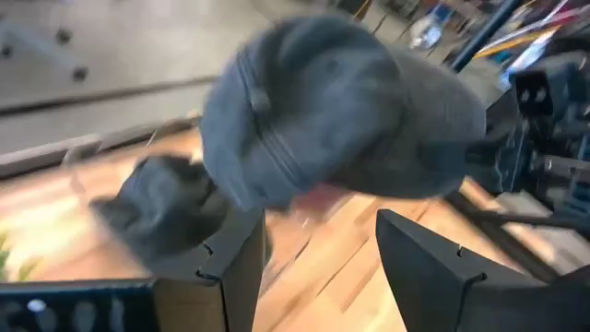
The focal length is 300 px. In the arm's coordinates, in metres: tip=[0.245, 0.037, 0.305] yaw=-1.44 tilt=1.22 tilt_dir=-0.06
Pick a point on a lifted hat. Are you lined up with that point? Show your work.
Lifted hat: at (341, 120)
Spot straight below the gripper: below the image
Offset right in the image ≈ 0.027 m
Offset up in the image ≈ 0.100 m
Image right, in the arm's axes = (cos(yaw), sin(yaw)) = (cos(-1.44), sin(-1.44)) = (0.130, -0.991)
Image up, in the arm's axes = (-sin(yaw), cos(yaw)) = (0.991, 0.130)
Move = offset right · image right + offset up · image up = 0.027 · (0.130, -0.991) + 0.100 · (0.991, 0.130) = (0.103, -0.014) m
Goal = tip + move = (0.245, 0.037) + (0.103, -0.014) = (0.348, 0.023) m
Length of the move = √(0.103² + (-0.014)²) = 0.104 m
Lined up (within 0.02 m)? 0.104 ≥ 0.02, so no
